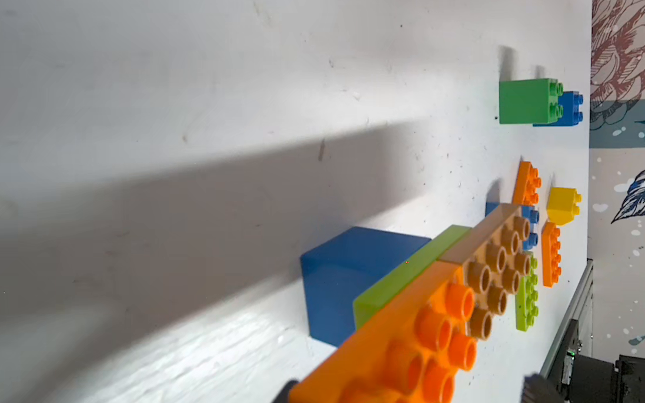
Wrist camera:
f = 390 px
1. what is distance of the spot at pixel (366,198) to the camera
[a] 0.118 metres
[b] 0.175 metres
b
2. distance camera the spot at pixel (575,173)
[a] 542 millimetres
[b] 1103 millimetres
a
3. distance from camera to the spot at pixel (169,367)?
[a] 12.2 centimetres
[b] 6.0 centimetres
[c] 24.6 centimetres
a
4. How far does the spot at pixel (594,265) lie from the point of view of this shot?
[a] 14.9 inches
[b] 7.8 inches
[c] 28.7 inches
c
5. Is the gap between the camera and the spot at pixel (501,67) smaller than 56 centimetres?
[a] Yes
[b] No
a
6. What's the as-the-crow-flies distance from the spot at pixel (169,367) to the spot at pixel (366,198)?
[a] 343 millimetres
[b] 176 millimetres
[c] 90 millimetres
c
